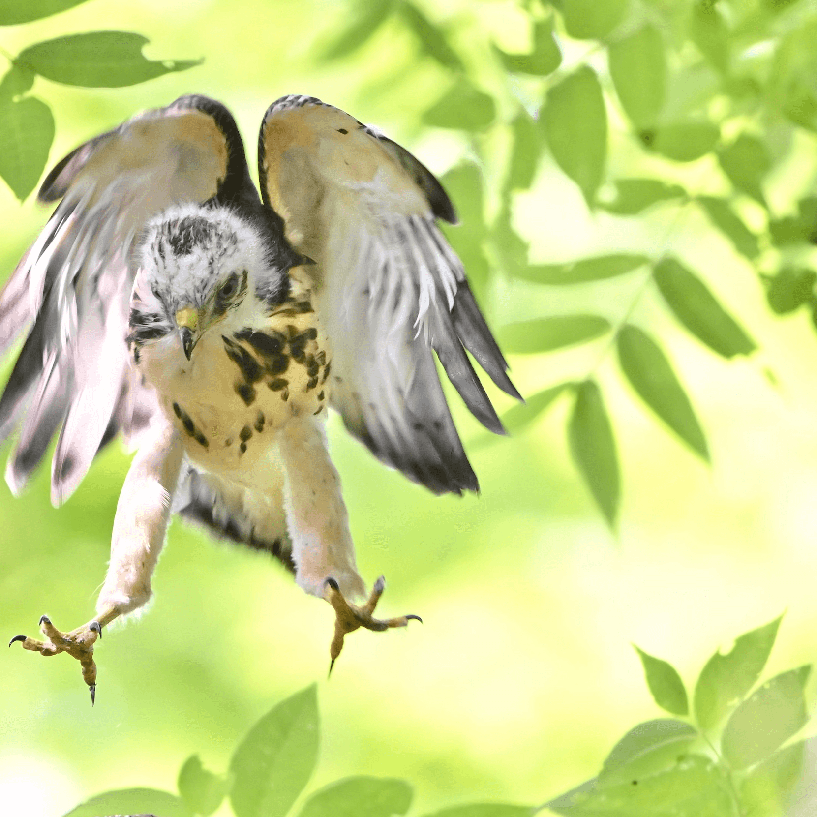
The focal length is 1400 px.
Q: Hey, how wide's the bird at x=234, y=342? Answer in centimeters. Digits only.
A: 30
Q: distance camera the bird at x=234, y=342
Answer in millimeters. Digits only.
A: 666
